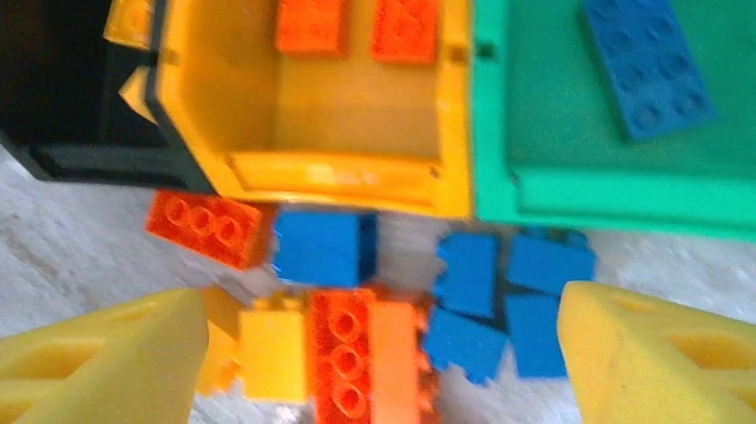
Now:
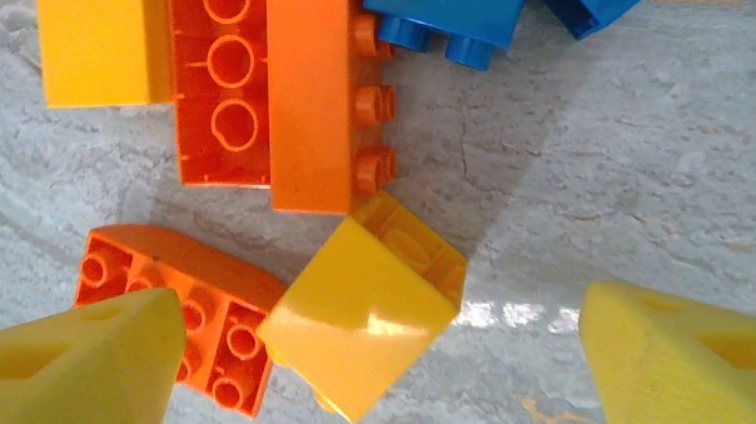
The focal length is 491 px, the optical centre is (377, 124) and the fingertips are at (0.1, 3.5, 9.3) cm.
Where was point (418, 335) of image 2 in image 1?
out of view
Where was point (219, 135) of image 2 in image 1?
[340, 405]
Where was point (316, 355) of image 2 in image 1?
out of view
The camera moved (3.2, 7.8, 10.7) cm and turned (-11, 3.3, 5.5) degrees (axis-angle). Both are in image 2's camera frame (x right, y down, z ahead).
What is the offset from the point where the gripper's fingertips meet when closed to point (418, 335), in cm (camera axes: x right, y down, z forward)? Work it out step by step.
Same point in image 1: out of view, so can't triangulate
Depth ~ 10.5 cm
Right of the camera = (x - centre x) * depth / focal length = (418 - 377) * 10.5 / 491 = 0.9 cm
Down from the camera = (y - centre y) * depth / focal length = (335 - 124) * 10.5 / 491 = 4.5 cm
From the fingertips = (right, down, depth) - fingertips = (0.9, 4.5, 10.5) - (0.1, 3.5, 9.3) = (0.8, 1.0, 1.2) cm
Is that point where the fingertips would close? maybe
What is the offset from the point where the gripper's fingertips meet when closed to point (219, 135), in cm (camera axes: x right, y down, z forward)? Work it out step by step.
Same point in image 1: (340, 405)
Lens distortion: small
With the camera's turn undone = (340, 405) rotated by (11, -3.3, -5.5) degrees = (336, 295)
Shift in y = 295 - 135 = 160 px
Pixels from centre = 295 - 124 = 171 px
Depth = (focal length * move down - pixels from centre * move ahead) / shift = (491 * 7.8 - 171 * 10.7) / 160 = (3829.8 - 1829.7) / 160 = 2000.1 / 160 = 12.5 cm
Right of the camera = (x - centre x) * depth / focal length = (219 - 377) * 12.5 / 491 = -4.0 cm
Down from the camera = (y - centre y) * depth / focal length = (135 - 124) * 12.5 / 491 = 0.3 cm
From the fingertips = (right, down, depth) - fingertips = (-4.0, 0.3, 12.5) - (0.1, 3.5, 9.3) = (-4.1, -3.2, 3.2) cm
Is that point where the fingertips would close? no
